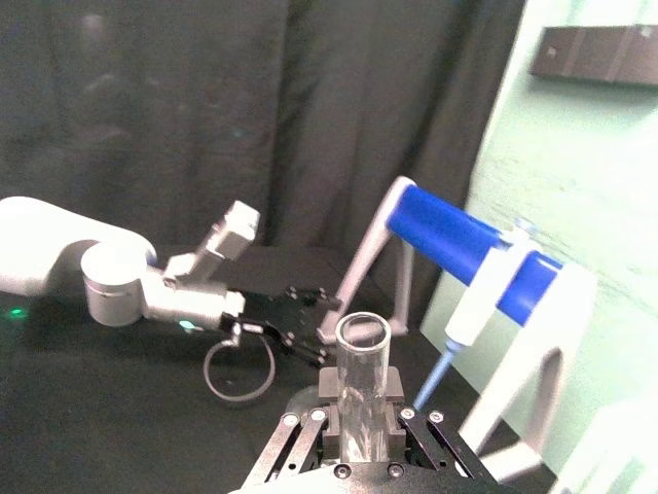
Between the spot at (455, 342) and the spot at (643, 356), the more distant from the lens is the spot at (643, 356).
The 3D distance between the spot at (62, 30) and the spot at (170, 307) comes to 53.3 cm.
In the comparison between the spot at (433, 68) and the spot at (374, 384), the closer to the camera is the spot at (374, 384).
